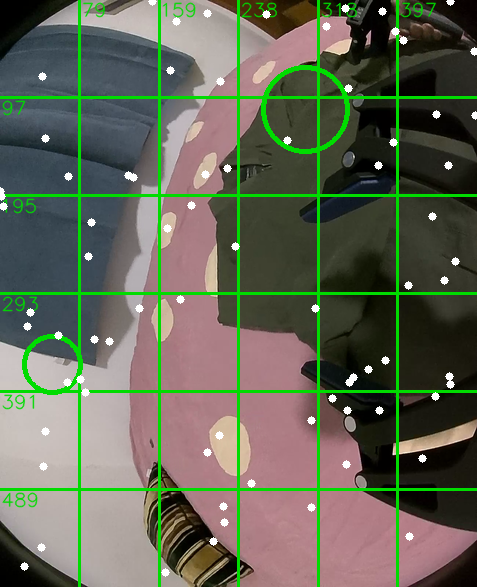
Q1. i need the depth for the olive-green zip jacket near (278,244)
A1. Roughly 0.275m from the viewpoint.

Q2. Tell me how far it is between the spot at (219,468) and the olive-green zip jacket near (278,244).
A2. Close to 0.359m.

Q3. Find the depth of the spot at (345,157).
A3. That's 0.071m.

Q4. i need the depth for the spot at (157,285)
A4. The spot at (157,285) sits about 0.557m away.

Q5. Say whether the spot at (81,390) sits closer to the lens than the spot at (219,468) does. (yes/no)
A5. No.

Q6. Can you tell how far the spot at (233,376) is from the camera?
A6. I'd estimate 0.307m.

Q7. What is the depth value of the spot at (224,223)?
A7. Approximately 0.367m.

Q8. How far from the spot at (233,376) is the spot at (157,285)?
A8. The distance is about 0.354m.

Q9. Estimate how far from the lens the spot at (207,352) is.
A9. Roughly 0.365m.

